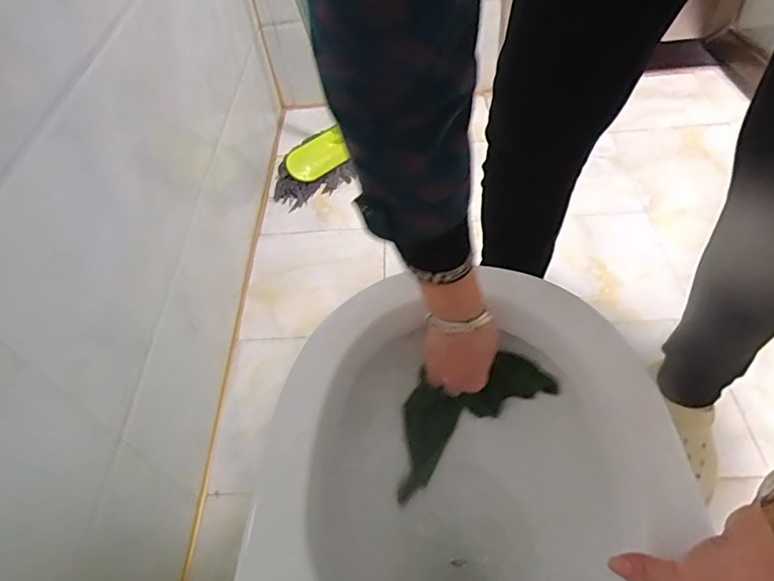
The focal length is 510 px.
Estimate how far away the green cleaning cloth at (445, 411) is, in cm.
56.9
